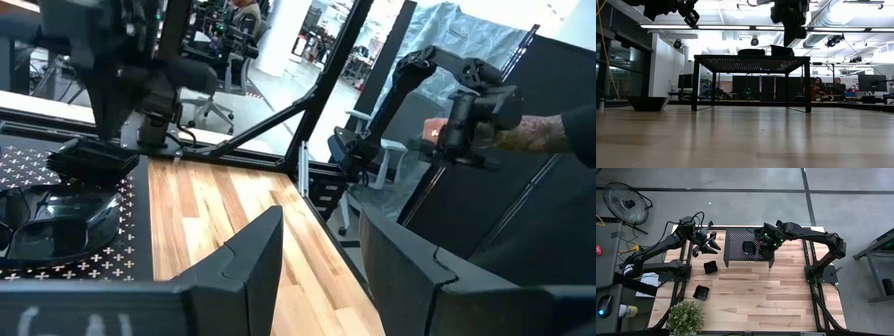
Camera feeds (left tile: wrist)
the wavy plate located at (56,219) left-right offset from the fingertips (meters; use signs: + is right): -0.200
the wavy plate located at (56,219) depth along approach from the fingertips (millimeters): 107
